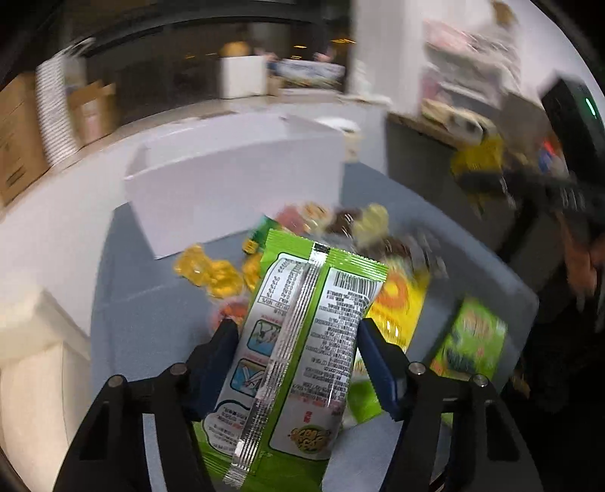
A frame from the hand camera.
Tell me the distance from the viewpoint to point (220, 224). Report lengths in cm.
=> Approx. 27.6 centimeters
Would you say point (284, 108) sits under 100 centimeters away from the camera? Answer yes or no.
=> Yes
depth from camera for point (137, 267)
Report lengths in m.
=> Approx. 0.249 meters
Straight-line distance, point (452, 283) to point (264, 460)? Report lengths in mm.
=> Approx. 275 millimeters
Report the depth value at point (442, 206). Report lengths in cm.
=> Approx. 117.9 centimeters
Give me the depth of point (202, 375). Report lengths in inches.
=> Approx. 2.8 inches
